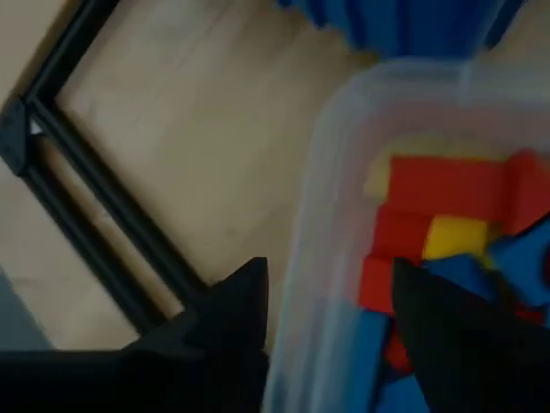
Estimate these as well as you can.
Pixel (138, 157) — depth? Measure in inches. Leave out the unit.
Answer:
14
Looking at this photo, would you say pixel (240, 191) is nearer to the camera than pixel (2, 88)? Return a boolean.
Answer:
true
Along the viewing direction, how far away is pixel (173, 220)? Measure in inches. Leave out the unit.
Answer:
13
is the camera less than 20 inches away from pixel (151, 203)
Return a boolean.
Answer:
true
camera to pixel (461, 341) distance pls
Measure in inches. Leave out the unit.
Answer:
3
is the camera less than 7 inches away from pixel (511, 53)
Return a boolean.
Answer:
false
